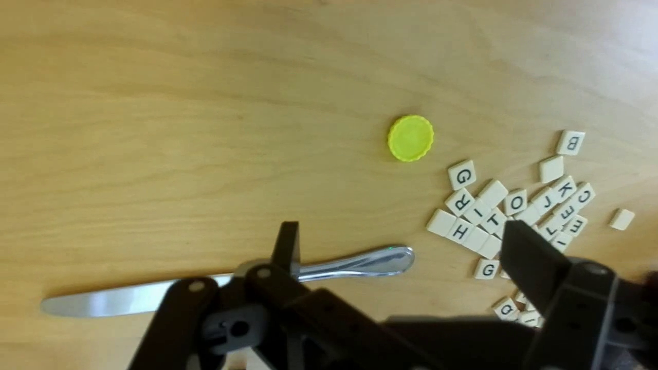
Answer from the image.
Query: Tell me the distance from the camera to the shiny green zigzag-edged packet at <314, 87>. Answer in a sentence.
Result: I don't see the shiny green zigzag-edged packet anywhere in the frame.
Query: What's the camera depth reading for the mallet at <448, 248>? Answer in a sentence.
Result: I can't see the mallet here.
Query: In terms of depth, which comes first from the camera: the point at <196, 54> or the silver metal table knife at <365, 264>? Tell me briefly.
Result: The point at <196, 54>, it seems.
